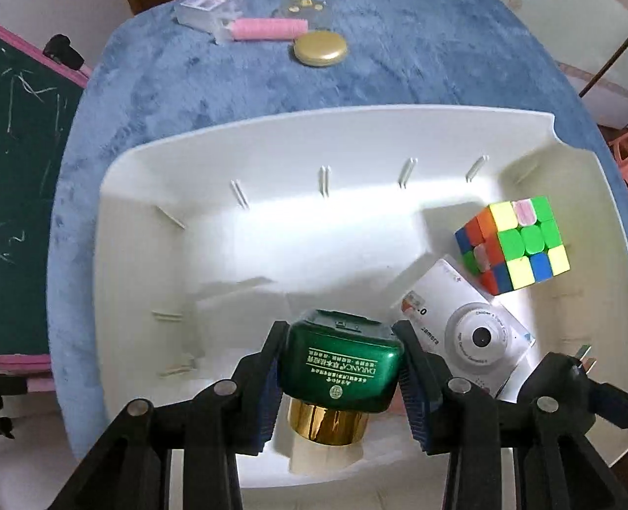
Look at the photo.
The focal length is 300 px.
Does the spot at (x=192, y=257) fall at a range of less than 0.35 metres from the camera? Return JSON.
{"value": true}

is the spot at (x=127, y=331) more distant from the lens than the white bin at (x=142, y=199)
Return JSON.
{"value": false}

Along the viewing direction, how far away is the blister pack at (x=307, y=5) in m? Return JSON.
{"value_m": 0.246}

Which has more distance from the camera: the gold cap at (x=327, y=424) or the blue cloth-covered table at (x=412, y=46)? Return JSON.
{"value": "blue cloth-covered table"}

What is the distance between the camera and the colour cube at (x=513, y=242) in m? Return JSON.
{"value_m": 0.149}

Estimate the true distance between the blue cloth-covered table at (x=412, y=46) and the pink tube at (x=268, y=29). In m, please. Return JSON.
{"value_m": 0.156}

